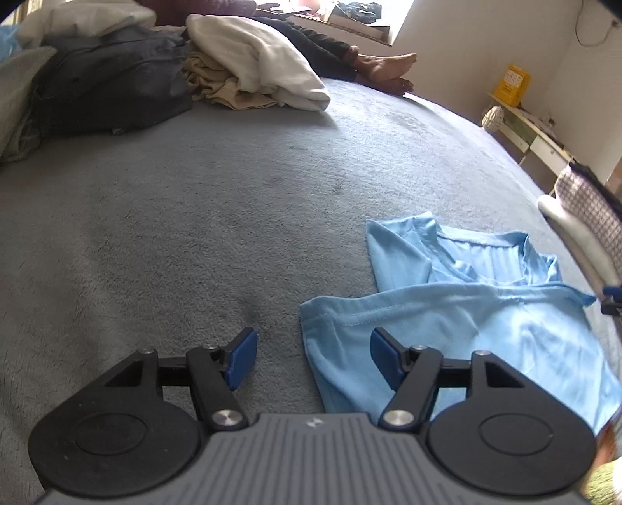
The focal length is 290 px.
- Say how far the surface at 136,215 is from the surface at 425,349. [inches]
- 8.2 inches
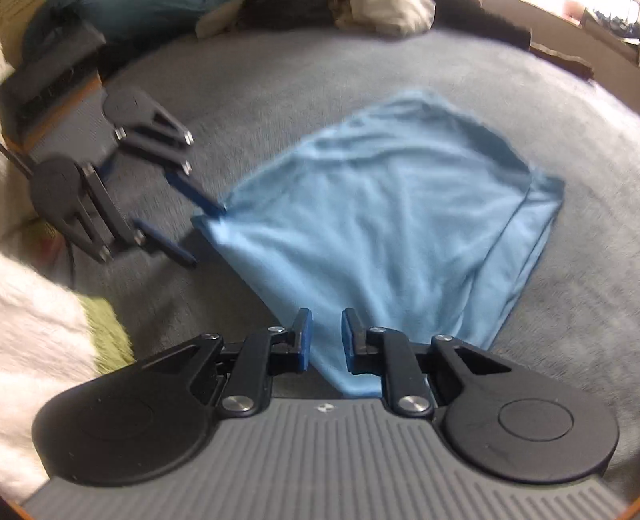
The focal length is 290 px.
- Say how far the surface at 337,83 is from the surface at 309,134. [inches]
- 5.0 inches
